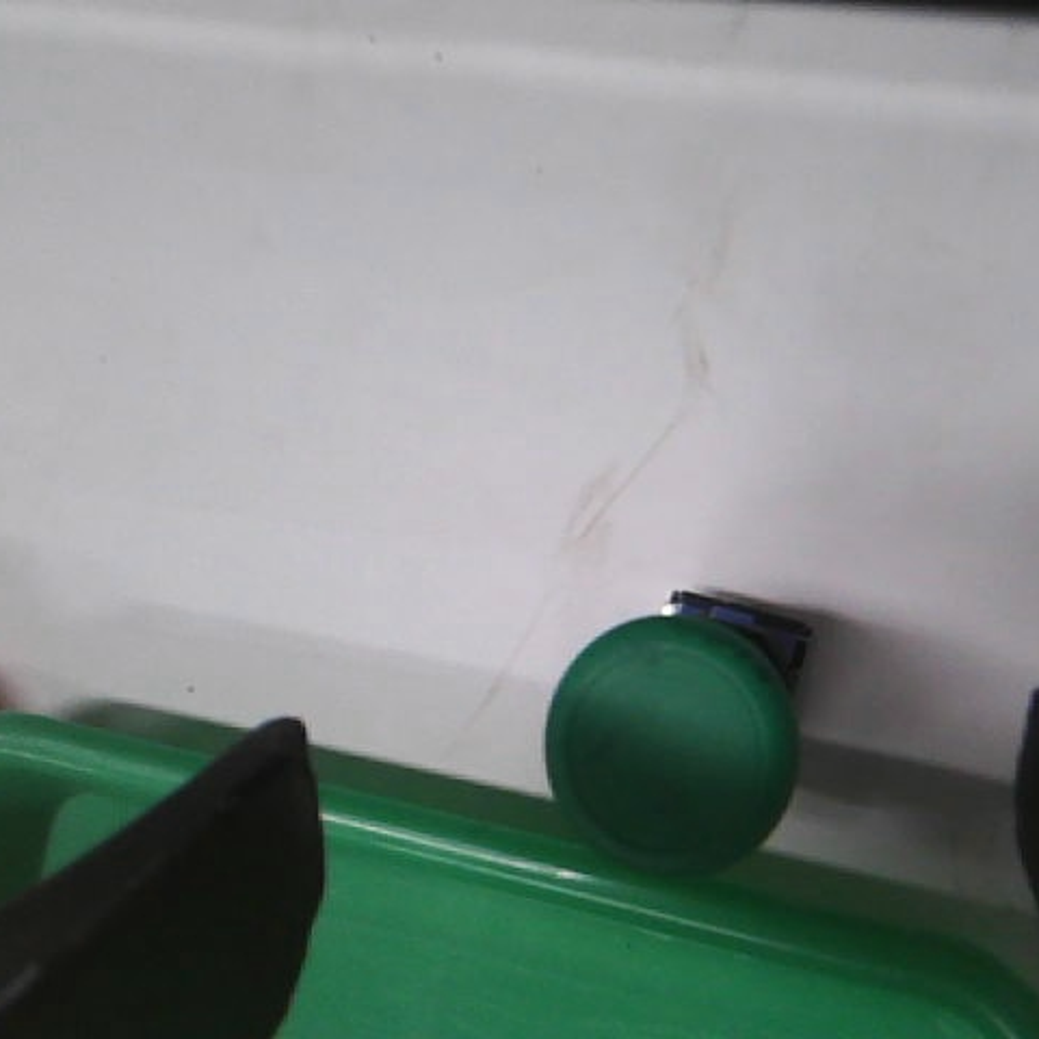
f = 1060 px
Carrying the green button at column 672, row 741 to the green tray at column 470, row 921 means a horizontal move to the left in the frame.
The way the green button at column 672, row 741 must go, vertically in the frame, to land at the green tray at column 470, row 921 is down.
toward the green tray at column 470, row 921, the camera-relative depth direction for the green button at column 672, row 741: farther
